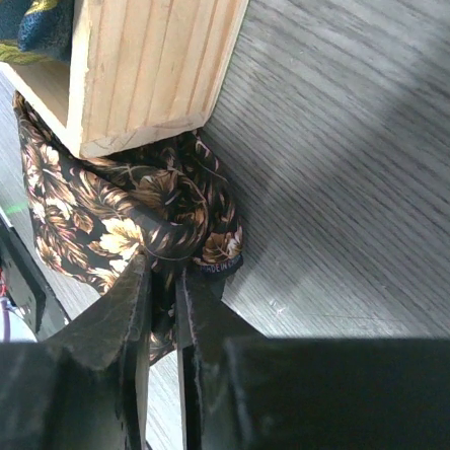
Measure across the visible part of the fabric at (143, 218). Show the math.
True span ≈ 9.1 cm
Edge pixels: (13, 100), (215, 284)
Span in the image = √((215 − 13)² + (284 − 100)²) = 273 px
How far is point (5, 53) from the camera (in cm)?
11.1
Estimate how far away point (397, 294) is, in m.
0.11
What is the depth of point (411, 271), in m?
0.10
